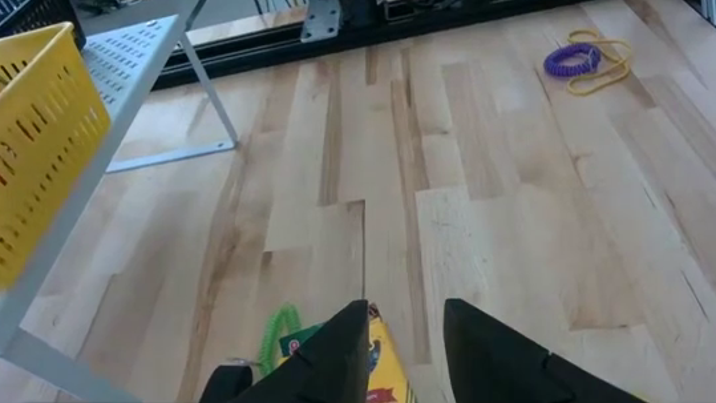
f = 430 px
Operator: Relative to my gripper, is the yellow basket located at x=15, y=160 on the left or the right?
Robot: Left.
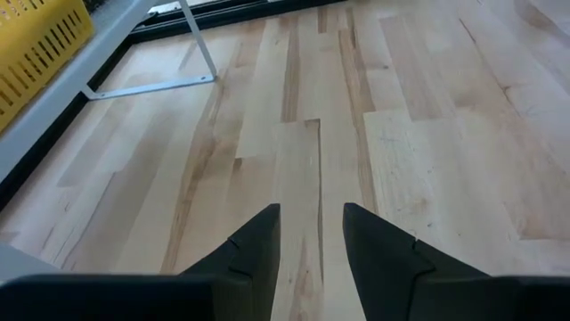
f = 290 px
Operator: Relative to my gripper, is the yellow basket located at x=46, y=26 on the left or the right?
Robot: Left.
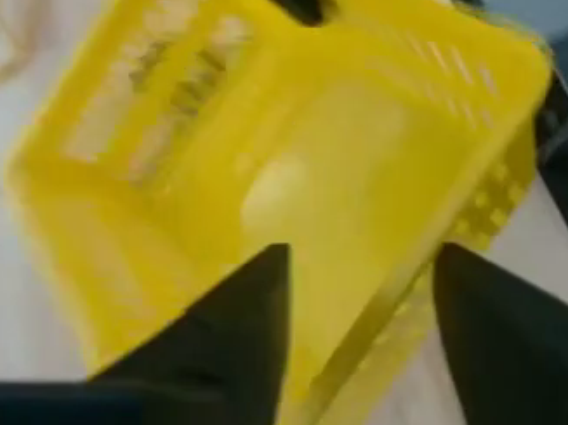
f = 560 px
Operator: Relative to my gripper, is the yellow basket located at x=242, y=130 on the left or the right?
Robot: Left.
